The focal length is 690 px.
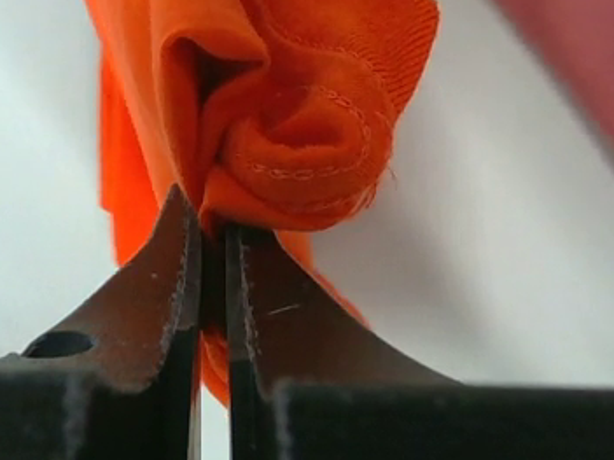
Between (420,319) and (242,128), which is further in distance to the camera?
(420,319)

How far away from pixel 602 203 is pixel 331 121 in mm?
167

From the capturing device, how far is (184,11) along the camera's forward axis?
0.441ft

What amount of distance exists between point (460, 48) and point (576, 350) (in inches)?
4.93

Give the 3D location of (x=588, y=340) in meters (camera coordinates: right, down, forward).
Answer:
(0.107, 0.042, 0.278)

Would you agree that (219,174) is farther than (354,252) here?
No

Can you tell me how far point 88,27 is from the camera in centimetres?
30.9

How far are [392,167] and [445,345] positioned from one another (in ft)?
0.255

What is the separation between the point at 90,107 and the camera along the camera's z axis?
31.8 centimetres

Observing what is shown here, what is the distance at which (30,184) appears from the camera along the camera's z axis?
0.338 metres

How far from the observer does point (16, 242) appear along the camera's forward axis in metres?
0.348

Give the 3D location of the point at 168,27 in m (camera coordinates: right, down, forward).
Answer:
(-0.028, -0.041, 0.134)

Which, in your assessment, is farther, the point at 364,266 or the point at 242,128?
the point at 364,266

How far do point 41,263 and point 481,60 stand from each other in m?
0.234

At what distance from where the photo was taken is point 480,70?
26.7 centimetres

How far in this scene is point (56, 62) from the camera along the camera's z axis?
1.044ft

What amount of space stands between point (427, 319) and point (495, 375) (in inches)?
1.37

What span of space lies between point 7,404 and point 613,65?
224 mm

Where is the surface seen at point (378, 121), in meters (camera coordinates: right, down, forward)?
(0.014, -0.022, 0.138)

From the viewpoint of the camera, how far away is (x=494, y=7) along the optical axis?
0.261 metres

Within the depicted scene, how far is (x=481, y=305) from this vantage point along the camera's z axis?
28.7 centimetres
